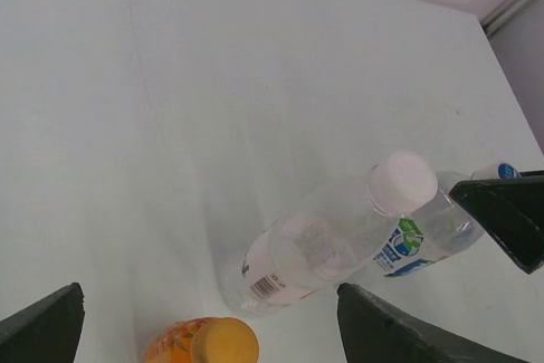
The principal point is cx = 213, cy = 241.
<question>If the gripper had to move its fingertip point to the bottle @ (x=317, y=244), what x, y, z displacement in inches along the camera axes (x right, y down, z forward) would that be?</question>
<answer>(2.8, -0.6, 5.5)</answer>
